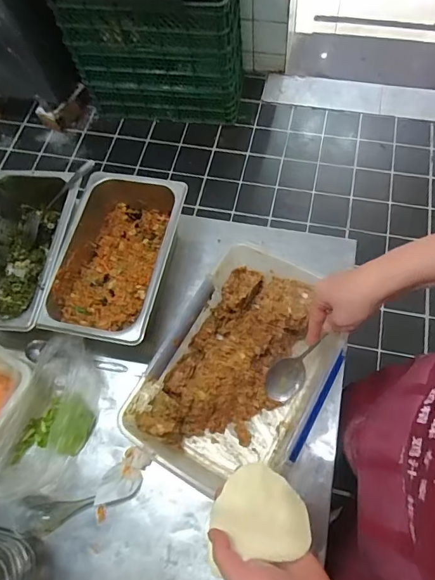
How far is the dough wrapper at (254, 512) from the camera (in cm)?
43.0
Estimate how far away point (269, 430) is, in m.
0.53
